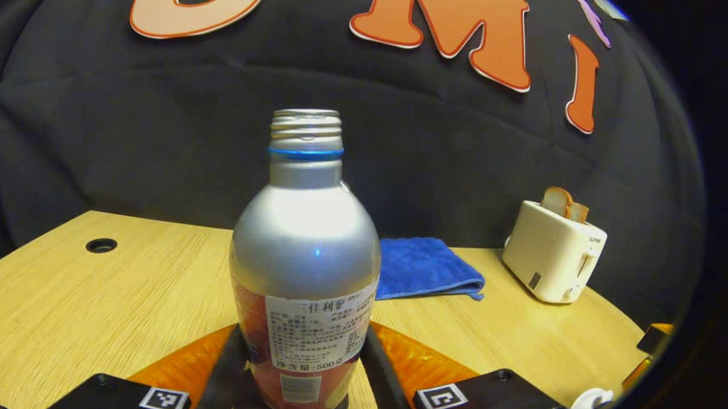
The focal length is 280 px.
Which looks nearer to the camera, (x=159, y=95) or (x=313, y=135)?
(x=313, y=135)

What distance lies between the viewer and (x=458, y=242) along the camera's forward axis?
61.1cm

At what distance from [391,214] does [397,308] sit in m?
0.23

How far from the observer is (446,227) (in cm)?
57.4

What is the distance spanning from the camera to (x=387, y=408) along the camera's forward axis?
0.246 feet

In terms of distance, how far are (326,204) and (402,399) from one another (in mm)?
86

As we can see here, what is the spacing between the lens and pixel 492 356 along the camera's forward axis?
0.25 meters

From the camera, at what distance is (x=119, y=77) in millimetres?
270

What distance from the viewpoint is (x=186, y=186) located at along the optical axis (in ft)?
1.29

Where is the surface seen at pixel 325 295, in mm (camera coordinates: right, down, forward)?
(-12, 34, 84)

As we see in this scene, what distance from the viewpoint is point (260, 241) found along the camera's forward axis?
0.08 meters

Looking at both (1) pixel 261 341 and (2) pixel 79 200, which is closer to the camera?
(1) pixel 261 341

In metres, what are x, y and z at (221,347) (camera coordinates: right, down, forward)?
(-0.062, 0.077, 0.096)

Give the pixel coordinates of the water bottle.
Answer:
(304,256)

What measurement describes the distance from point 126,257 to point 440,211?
1.877 ft

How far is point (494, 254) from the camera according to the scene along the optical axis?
63.7 cm

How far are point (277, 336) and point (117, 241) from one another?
16.12 inches

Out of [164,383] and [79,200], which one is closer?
[164,383]
